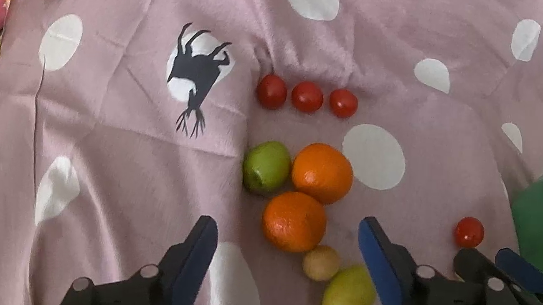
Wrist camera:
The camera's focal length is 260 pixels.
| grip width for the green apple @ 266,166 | 0.03m |
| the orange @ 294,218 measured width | 0.04m |
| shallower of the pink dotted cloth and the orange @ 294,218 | the orange |
